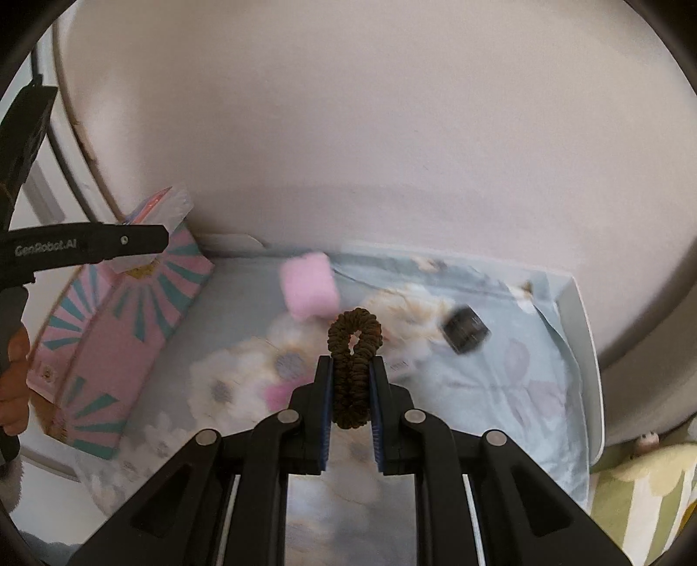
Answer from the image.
Query: Depth estimate for the spot at pixel (345,389), please. Report lengths in inches. Round it. Spell it out.
Result: four inches
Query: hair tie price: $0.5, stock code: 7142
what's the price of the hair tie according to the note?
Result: the hair tie costs $0.5.
Query: Need the closer of the spot at pixel (495,220) and the spot at pixel (522,307) to the camera.
Result: the spot at pixel (495,220)
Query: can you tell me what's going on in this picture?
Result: a black gripper is holding a dark braided loop over a pale blue flowery cloth with a few small items on it, next to a pink and teal box.
Query: What's the depth of the scrunchie at (353,363) in this frame, in inches? Round it. Spell it out.
Result: four inches
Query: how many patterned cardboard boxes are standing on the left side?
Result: just one
Query: Not the pixel distance, the real one: how far is the spot at pixel (311,149) from the scrunchie at (353,363), in inches? Round it. Spell it out.
Result: six inches
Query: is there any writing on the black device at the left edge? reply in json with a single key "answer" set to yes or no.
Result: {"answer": "yes"}
